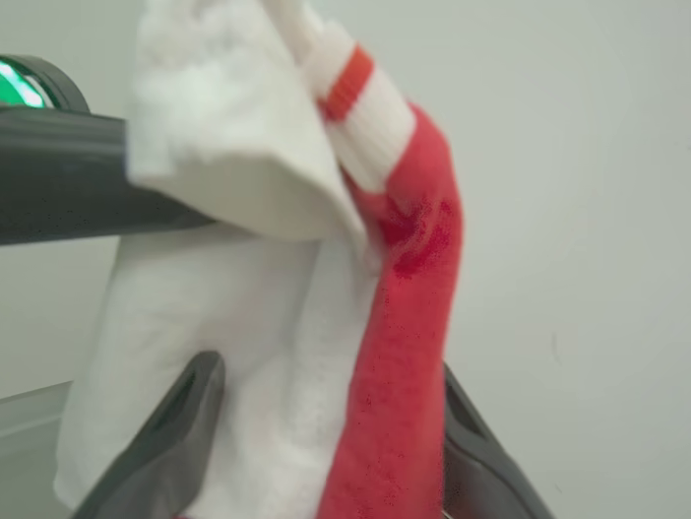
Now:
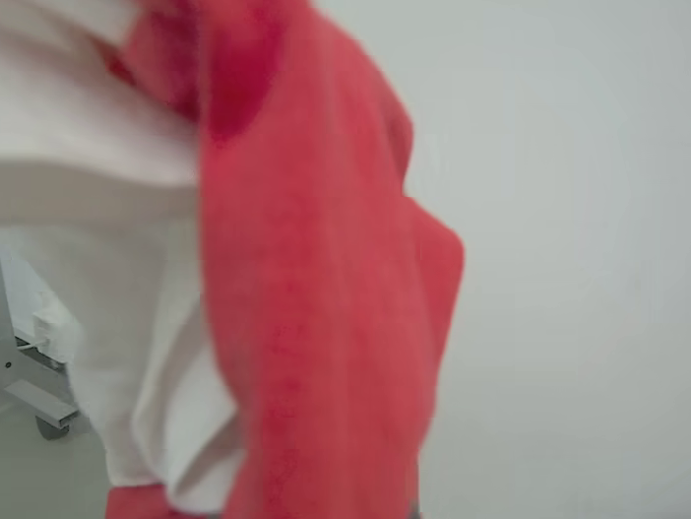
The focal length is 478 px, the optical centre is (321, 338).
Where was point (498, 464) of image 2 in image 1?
out of view
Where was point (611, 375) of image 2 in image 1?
out of view
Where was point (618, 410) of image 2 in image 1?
out of view
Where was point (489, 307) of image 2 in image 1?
out of view
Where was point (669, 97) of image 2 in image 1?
out of view
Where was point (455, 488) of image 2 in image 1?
out of view
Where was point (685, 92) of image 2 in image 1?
out of view
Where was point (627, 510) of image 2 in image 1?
out of view
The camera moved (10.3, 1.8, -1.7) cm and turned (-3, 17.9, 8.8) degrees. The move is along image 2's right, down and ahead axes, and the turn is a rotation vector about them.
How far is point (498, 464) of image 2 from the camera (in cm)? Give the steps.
Match in image 1: out of view, so can't triangulate
Estimated depth: about 61.3 cm
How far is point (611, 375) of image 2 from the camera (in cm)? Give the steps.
Match in image 1: out of view, so can't triangulate
Estimated depth: about 50.2 cm
